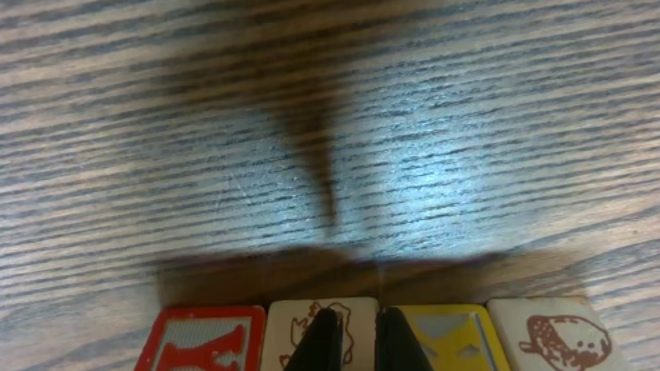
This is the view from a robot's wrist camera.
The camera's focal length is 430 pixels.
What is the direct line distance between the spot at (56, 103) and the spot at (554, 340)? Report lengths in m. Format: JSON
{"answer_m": 0.127}
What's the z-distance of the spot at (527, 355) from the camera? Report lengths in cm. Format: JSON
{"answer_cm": 10.5}
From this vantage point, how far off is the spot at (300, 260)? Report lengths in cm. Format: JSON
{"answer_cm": 11.3}
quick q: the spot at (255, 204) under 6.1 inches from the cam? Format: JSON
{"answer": true}
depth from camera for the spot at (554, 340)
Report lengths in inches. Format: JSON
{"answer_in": 4.3}
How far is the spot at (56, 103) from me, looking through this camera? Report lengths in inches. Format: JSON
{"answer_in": 3.5}
